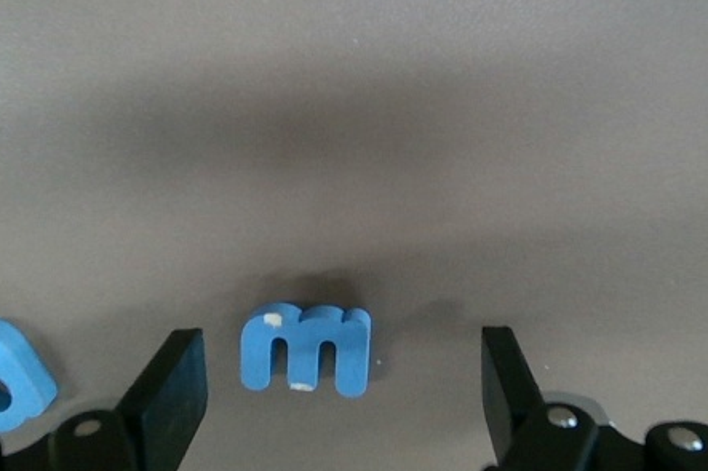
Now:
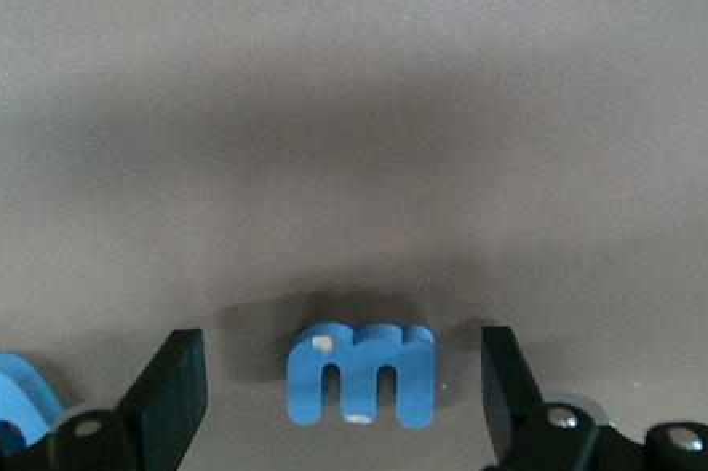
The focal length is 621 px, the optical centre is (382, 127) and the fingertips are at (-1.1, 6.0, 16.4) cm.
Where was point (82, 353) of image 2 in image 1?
[64, 321]
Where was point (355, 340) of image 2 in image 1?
[301, 318]
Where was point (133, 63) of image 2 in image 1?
[118, 70]
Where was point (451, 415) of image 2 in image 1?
[384, 387]
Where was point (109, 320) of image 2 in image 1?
[89, 293]
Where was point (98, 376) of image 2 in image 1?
[78, 342]
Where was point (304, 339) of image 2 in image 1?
[257, 315]
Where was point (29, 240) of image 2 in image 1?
[21, 220]
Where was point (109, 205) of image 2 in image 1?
[92, 192]
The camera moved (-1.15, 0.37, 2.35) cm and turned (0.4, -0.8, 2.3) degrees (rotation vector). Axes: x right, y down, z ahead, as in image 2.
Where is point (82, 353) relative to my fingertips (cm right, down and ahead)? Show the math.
Match in image 1: (64, 321)
Lens distortion: small
Corrected for the turn = (64, 321) rotated by (-0.4, 0.8, -2.3) degrees = (82, 337)
Parallax in y = 337 - 353 = -16 px
Pixels from centre = 337 - 127 = 210 px
Depth = (focal length * move down - pixels from centre * move ahead) / parallax = (621 * 0.37 - 210 * 2.35) / (-16) = (229.77 - 493.5) / (-16) = -263.73 / (-16) = 16.5 cm
Right of the camera ≈ -8.1 cm
Down from the camera ≈ 6.1 cm
From the fingertips = (right, down, depth) - fingertips = (-8.1, 6.1, 16.5) - (-1.1, 6.0, 16.4) = (-7.0, 0.1, 0.1) cm
Between the fingers? no
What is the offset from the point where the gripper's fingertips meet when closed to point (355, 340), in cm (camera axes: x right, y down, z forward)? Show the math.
Match in image 1: (301, 318)
Lens distortion: small
Corrected for the turn = (301, 318) rotated by (-0.4, 0.8, -2.3) degrees = (317, 325)
Parallax in x = 317 - 355 = -38 px
Pixels from centre = 317 - 382 = -65 px
Depth = (focal length * move right - pixels from centre * move ahead) / parallax = (621 * (-1.15) - (-65) * 2.35) / (-38) = (-714.15 - (-152.75)) / (-38) = -561.4 / (-38) = 14.8 cm
Right of the camera = (x - centre x) * depth / focal length = (355 - 382) * 14.8 / 621 = -0.6 cm
Down from the camera = (y - centre y) * depth / focal length = (340 - 127) * 14.8 / 621 = 5.1 cm
From the fingertips = (right, down, depth) - fingertips = (-0.6, 5.1, 14.8) - (-1.1, 6.0, 16.4) = (0.5, -0.9, -1.6) cm
Between the fingers? maybe
